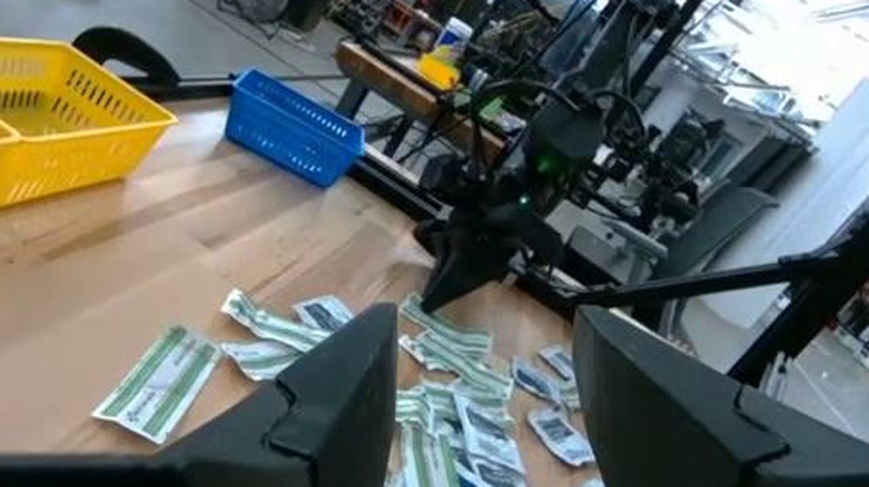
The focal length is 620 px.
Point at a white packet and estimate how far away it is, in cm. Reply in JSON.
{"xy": [564, 438], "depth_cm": 49.6}
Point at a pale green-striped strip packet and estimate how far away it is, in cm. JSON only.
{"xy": [151, 398], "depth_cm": 30.7}
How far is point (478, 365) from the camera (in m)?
0.518
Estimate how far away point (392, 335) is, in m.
0.099
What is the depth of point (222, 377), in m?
0.348
